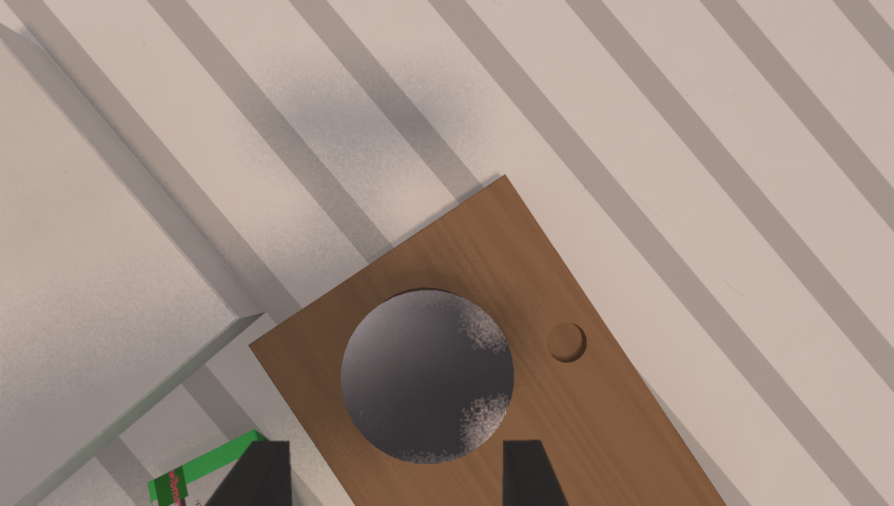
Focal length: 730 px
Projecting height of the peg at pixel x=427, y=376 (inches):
1.9 inches
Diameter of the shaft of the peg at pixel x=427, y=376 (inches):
2.1 inches
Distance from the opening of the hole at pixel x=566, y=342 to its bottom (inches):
0.3 inches
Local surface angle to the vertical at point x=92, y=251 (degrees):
90 deg
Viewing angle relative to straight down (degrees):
3 deg
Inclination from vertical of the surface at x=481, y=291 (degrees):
90 deg
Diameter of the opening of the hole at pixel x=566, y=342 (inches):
0.6 inches
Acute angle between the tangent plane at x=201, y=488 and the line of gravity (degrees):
57 deg
